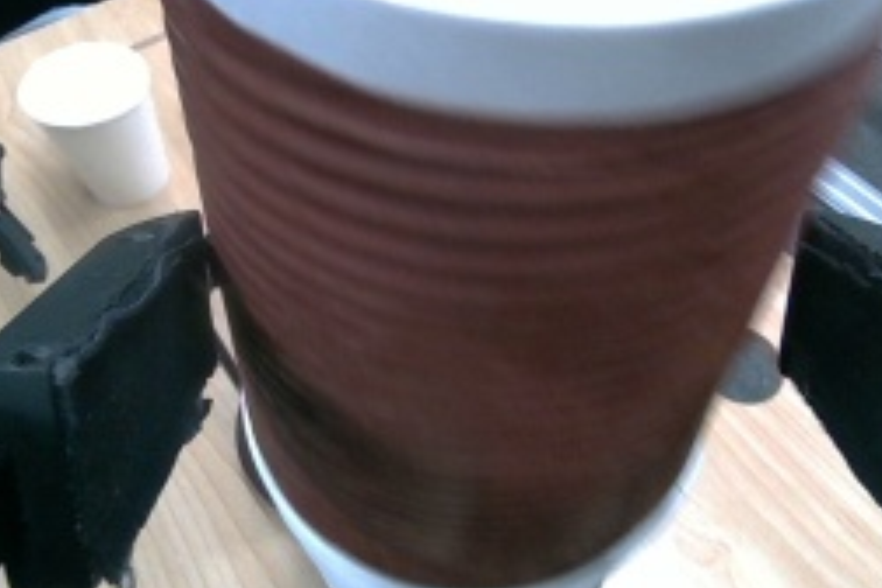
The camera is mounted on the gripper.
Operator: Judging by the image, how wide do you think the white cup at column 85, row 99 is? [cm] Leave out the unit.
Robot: 6.8
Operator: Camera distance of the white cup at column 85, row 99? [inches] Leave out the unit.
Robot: 18.1
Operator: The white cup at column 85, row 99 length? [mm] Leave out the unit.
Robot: 109
